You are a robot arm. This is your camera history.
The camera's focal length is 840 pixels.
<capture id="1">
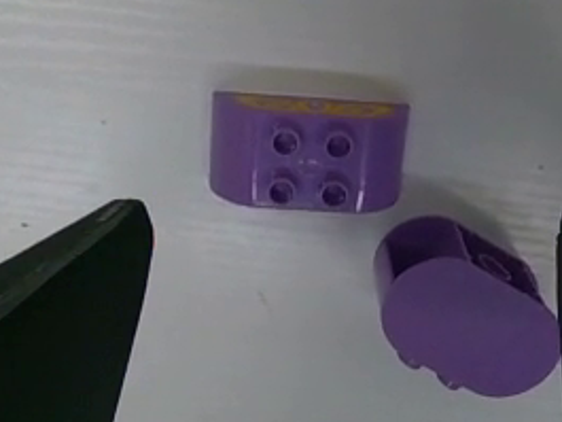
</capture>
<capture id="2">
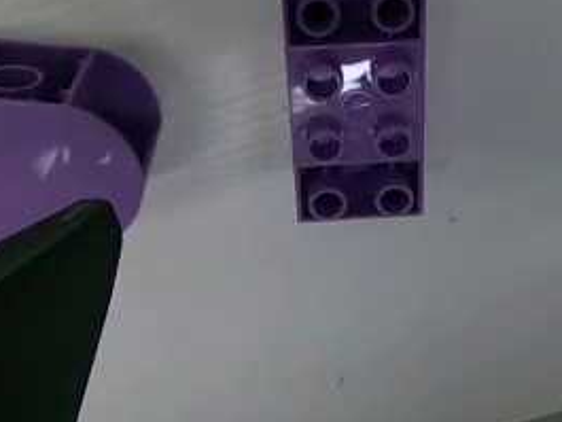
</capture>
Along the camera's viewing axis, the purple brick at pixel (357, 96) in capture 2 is 0.188 metres out.
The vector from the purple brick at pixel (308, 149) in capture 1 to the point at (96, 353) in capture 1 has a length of 0.135 metres.
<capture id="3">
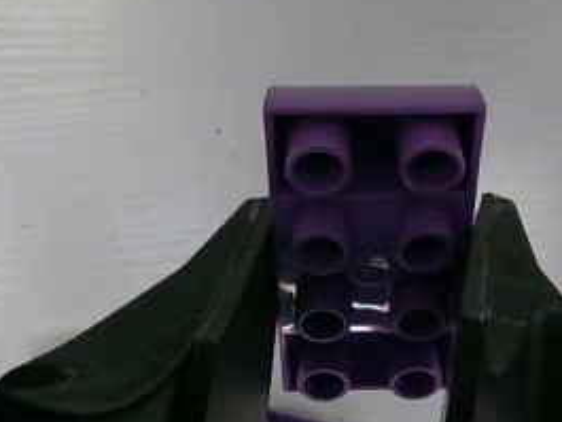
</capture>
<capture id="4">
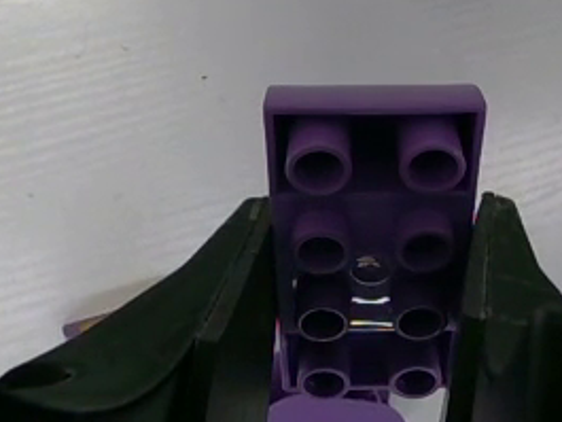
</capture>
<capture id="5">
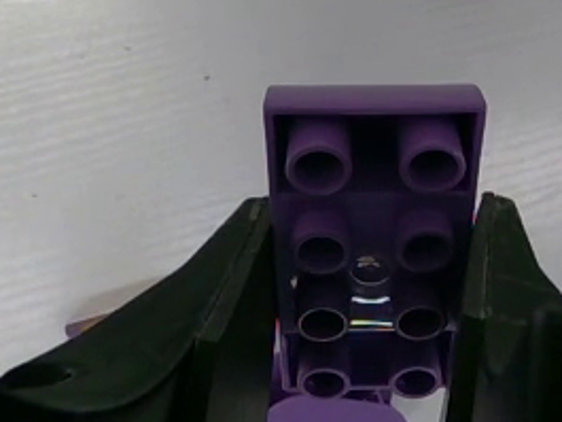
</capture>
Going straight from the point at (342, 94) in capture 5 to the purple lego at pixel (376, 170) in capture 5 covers 0.013 metres.
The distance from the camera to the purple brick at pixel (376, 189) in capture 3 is 0.125 metres.
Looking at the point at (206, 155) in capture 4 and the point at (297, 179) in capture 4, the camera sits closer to the point at (297, 179) in capture 4.
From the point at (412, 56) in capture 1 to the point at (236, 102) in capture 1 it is 0.057 metres.
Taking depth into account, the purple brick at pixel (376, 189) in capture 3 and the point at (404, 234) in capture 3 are 0.008 metres apart.
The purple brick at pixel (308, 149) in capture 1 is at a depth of 0.251 metres.
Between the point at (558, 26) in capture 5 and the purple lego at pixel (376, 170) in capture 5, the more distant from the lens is the point at (558, 26) in capture 5.
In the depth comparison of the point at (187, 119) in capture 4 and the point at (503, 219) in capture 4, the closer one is the point at (503, 219) in capture 4.
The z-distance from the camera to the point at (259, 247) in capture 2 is 0.235 metres.
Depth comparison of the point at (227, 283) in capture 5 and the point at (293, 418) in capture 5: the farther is the point at (293, 418) in capture 5.
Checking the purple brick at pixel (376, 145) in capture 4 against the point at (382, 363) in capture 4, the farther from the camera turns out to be the point at (382, 363) in capture 4.
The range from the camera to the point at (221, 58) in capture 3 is 0.288 metres.
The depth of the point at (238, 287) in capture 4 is 0.104 metres.
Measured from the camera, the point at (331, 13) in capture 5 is 0.296 metres away.
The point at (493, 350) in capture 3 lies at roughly 0.080 metres from the camera.
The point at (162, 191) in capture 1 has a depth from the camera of 0.279 metres.
